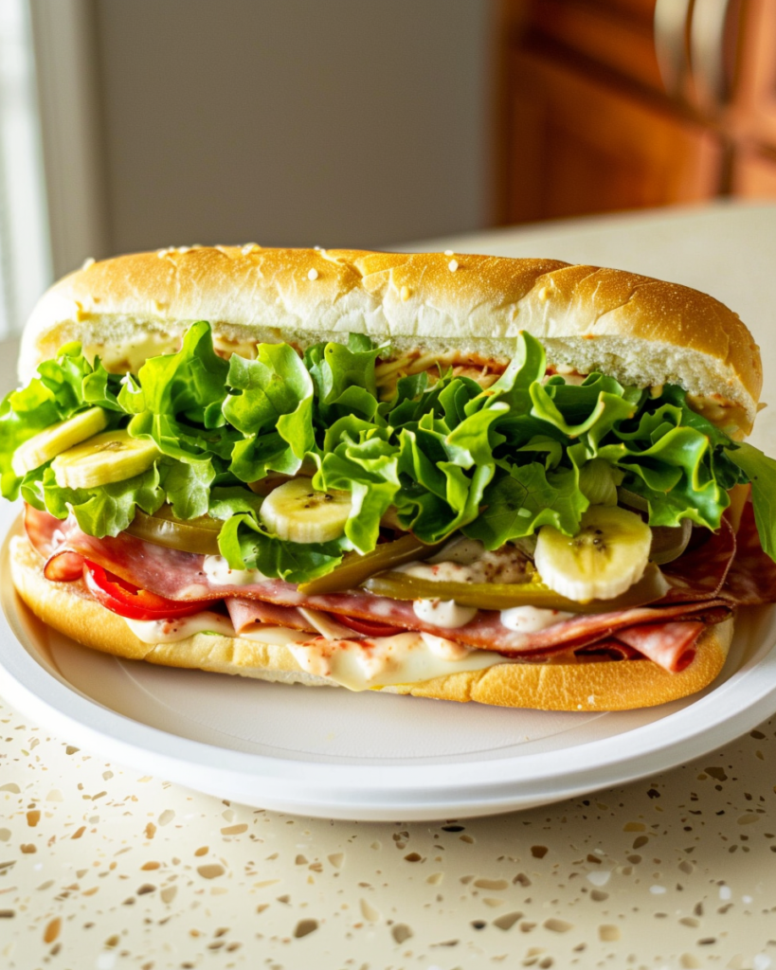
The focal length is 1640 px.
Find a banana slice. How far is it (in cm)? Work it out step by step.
Position in the image: (595, 555)
Opposite edges: (539, 573), (651, 535)
Size in pixels = sqrt((651 - 539)**2 + (573 - 535)**2) = 118 px
True size ~ 3.0 cm
Depth = focal length * true size / size in pixels = 1640 * 3.0 / 118 = 41.7 cm
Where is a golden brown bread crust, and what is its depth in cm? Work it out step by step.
Position in the image: (409, 310)
Opposite edges: (48, 292), (747, 332)
Size in pixels = sqrt((747 - 48)**2 + (332 - 292)**2) = 700 px
True size ~ 19.5 cm
Depth = focal length * true size / size in pixels = 1640 * 19.5 / 700 = 45.7 cm
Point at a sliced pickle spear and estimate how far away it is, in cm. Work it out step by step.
Position in the image: (514, 592)
Opposite edges: (366, 586), (662, 595)
Size in pixels = sqrt((662 - 366)**2 + (595 - 586)**2) = 296 px
True size ~ 7.8 cm
Depth = focal length * true size / size in pixels = 1640 * 7.8 / 296 = 43.2 cm
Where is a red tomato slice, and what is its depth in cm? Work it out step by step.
Position in the image: (134, 598)
Opposite edges: (83, 580), (198, 612)
Size in pixels = sqrt((198 - 83)**2 + (612 - 580)**2) = 119 px
True size ~ 3.3 cm
Depth = focal length * true size / size in pixels = 1640 * 3.3 / 119 = 45.5 cm
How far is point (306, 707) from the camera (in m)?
0.444
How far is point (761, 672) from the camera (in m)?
0.414
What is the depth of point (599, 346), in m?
0.447
